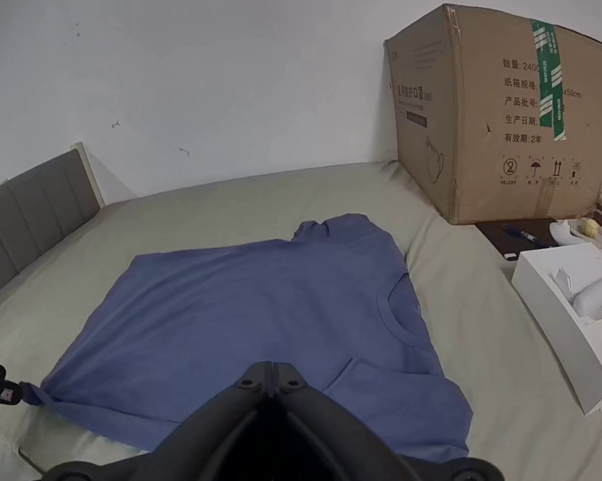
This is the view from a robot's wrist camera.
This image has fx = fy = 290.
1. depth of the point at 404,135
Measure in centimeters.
97.2cm.
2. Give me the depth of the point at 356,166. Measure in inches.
I'd say 44.0in.
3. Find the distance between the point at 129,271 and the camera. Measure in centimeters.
Depth: 62.9cm.
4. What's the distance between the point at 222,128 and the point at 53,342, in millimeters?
I get 1014mm.
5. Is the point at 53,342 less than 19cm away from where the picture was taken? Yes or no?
No.
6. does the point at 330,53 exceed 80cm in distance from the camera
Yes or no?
Yes.
